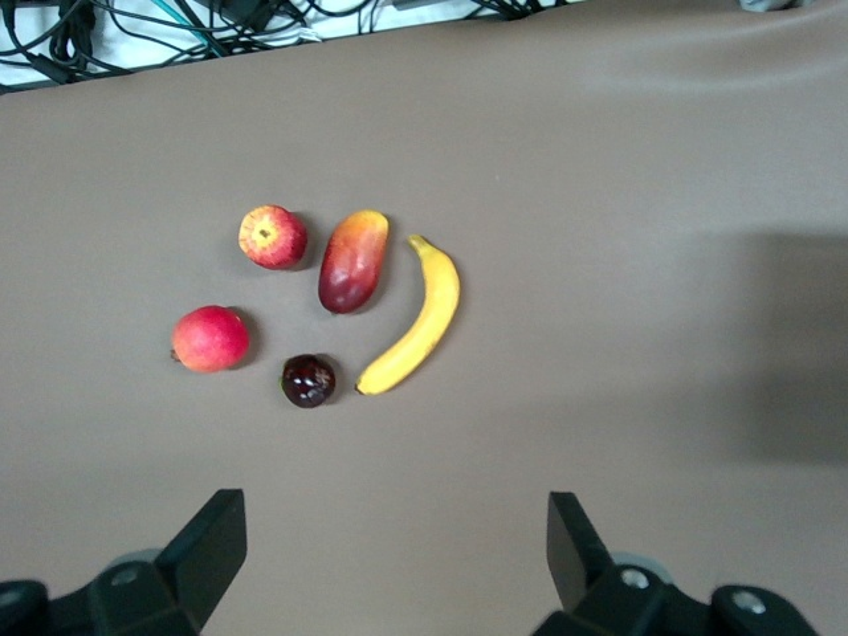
**Question:** I need the width of the elongated fruit located at <351, 265>. Answer in centimeters. Format: JSON
**Answer:** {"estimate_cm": 6.1}

**Question:** Would you mind estimating how wide the apple located at <272, 235> is in centimeters? Format: JSON
**Answer:** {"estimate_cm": 7.0}

**Question:** Can you measure the apple located at <272, 235> to the elongated fruit located at <351, 265> in centimeters? Format: JSON
**Answer:** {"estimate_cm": 9.1}

**Question:** Could you tell me how long the elongated fruit located at <351, 265> is in the real world in centimeters? Format: JSON
**Answer:** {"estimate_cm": 11.6}

